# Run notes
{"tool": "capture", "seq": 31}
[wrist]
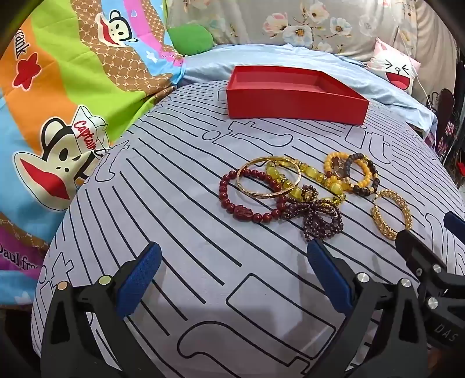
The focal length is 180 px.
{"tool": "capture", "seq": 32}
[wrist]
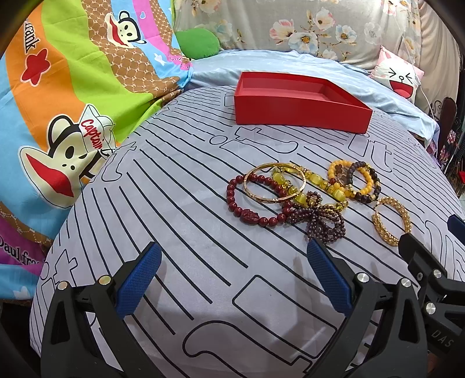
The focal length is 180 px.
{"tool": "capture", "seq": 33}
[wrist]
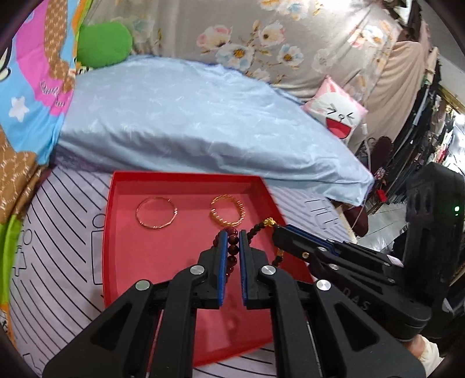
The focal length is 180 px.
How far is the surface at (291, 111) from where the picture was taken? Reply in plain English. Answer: Along the camera's viewing axis, the surface at (291, 111) is 84.6 cm out.
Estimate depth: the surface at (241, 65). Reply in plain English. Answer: The camera is separated from the surface at (241, 65) by 91.3 cm.
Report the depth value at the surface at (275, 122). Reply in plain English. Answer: The depth at the surface at (275, 122) is 59.1 cm.
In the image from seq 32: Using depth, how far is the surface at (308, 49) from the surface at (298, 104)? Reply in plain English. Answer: Measured point to point, the surface at (308, 49) and the surface at (298, 104) are 121.9 cm apart.
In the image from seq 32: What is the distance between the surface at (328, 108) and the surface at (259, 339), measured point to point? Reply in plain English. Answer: From the surface at (328, 108) to the surface at (259, 339) it is 29.7 cm.
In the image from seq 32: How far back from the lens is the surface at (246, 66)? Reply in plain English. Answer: The surface at (246, 66) is at a depth of 54.4 cm.
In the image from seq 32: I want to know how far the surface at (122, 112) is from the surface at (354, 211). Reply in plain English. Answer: The actual distance between the surface at (122, 112) and the surface at (354, 211) is close to 43.4 cm.
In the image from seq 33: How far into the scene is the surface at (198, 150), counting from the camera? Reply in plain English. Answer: From where the picture was taken, the surface at (198, 150) is about 36.7 cm away.
